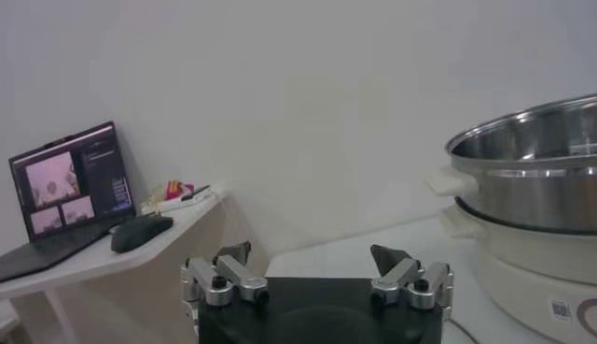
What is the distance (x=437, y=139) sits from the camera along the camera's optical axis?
0.686 m

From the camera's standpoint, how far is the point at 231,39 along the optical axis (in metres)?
0.704

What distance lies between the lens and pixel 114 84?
76.8cm

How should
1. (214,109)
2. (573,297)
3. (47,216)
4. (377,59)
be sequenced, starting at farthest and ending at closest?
1. (47,216)
2. (214,109)
3. (377,59)
4. (573,297)

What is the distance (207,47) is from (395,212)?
59.3 cm

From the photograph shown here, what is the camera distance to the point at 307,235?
30.81 inches

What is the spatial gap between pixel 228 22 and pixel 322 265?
0.585 m

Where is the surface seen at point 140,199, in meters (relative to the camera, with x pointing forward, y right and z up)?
(0.823, -0.431, -0.071)

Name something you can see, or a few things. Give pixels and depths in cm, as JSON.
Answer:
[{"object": "steamer", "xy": [532, 178], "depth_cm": 29.7}, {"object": "laptop", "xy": [70, 178], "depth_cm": 80.8}]

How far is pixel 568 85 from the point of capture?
60.6cm

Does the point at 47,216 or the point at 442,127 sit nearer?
the point at 442,127

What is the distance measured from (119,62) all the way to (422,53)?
71.5 cm

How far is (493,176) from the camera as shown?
332mm

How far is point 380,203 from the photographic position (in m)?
0.737

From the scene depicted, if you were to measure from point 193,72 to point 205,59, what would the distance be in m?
0.044

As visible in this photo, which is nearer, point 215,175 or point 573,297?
point 573,297

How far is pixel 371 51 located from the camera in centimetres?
66.7

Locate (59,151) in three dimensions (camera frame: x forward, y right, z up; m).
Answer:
(0.810, -0.642, 0.057)
